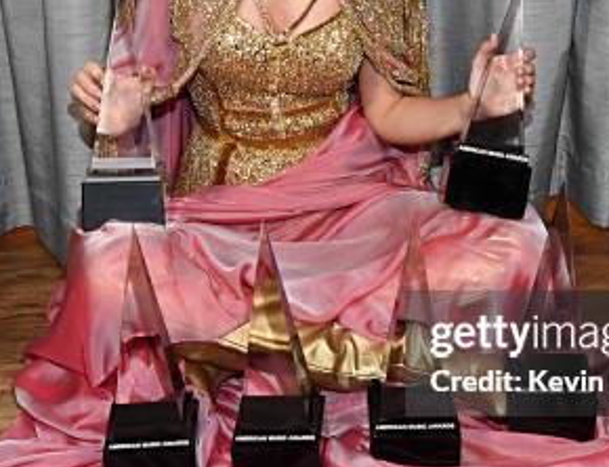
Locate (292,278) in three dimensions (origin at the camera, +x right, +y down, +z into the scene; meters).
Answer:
(-0.02, 0.07, 1.94)

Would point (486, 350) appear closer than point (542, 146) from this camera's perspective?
Yes

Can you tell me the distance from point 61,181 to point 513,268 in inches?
35.4

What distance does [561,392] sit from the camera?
1899 mm

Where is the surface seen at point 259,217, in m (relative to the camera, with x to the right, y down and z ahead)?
(-0.07, -0.02, 2.03)

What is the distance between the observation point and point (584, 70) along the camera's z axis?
8.13 feet

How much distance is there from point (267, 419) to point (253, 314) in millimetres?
149

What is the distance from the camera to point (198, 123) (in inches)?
84.6

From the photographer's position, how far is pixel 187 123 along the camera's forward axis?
7.19 feet

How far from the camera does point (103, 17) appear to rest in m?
2.28

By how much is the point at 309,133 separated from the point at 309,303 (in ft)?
1.01

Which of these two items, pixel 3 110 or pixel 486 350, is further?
pixel 3 110

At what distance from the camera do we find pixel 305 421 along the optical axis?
1.78 metres

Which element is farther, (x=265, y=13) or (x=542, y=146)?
(x=542, y=146)

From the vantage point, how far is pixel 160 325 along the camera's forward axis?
70.7 inches

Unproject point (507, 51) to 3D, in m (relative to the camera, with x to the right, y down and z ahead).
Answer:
(0.31, -0.28, 1.96)

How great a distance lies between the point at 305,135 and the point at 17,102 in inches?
25.9

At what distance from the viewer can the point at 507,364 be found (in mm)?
1923

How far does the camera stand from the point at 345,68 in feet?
6.67

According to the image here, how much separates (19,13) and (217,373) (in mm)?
812

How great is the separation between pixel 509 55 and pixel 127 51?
0.59 metres
